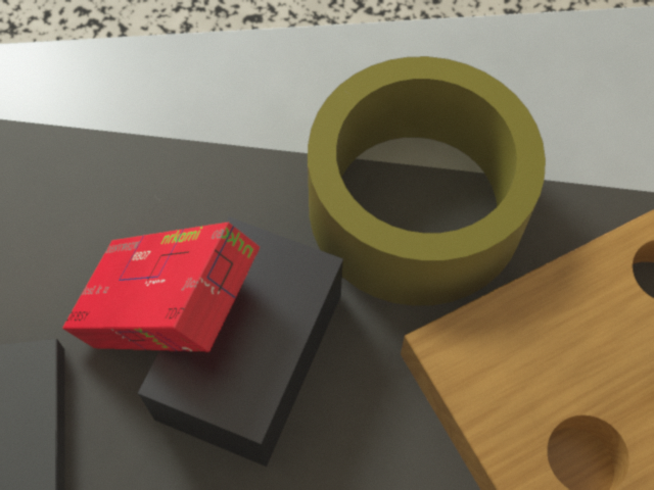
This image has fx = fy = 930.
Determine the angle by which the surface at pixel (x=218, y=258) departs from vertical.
46 degrees

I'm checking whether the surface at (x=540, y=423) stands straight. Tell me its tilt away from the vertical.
90 degrees

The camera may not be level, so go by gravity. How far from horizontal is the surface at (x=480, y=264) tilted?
90 degrees

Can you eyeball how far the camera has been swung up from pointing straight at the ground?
26 degrees

